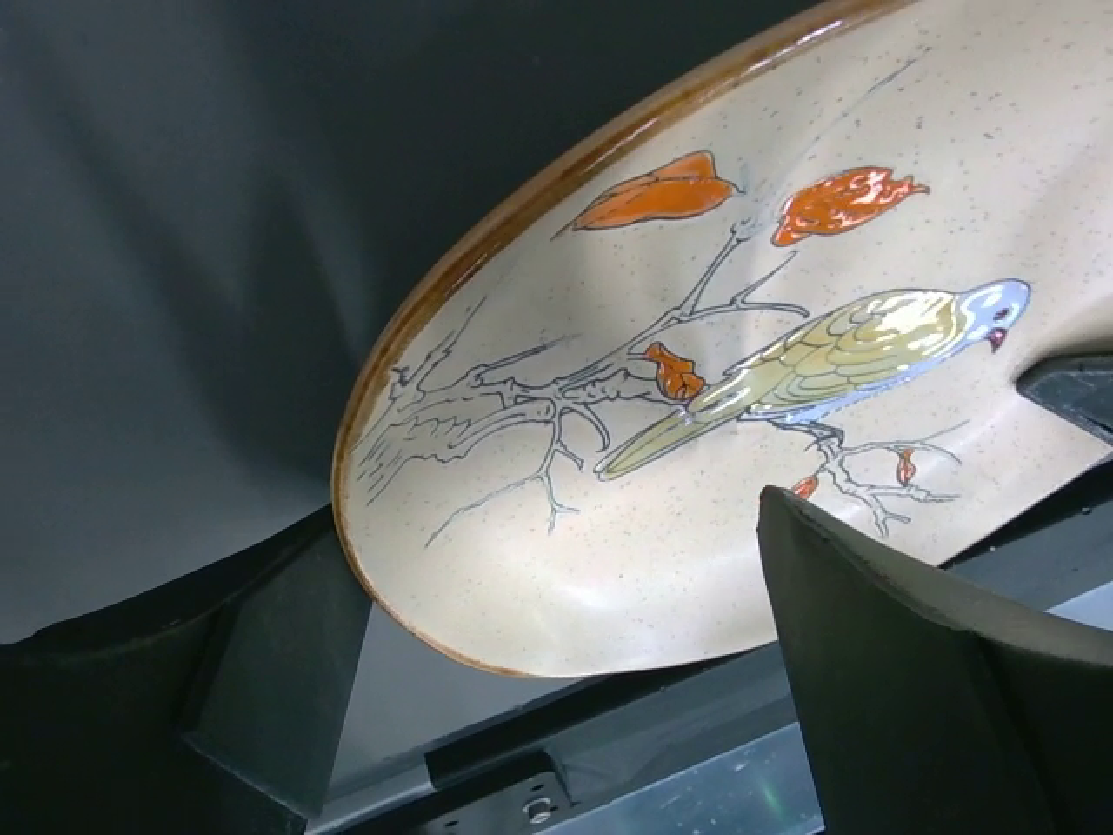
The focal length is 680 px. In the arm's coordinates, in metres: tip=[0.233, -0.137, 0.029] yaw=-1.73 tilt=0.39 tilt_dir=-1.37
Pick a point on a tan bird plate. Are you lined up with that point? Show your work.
Tan bird plate: at (793, 277)
Going straight down, the gripper lands at: (563, 493)
Error right in the image ≈ 0.045 m
Error up in the image ≈ 0.049 m
Image right, in the arm's axes = (cos(yaw), sin(yaw)) = (cos(-1.73), sin(-1.73)) = (-0.159, -0.987)
Image up, in the arm's axes = (-sin(yaw), cos(yaw)) = (0.987, -0.159)
Move = error right × image right + error up × image up = 0.045 × (-0.159, -0.987) + 0.049 × (0.987, -0.159) = (0.041, -0.052) m
Target = tip + move = (0.233, -0.137) + (0.041, -0.052) = (0.274, -0.189) m
Length of the move = √(0.041² + (-0.052)²) = 0.066 m
Lined up (within 0.02 m)? 0.066 ≥ 0.02, so no
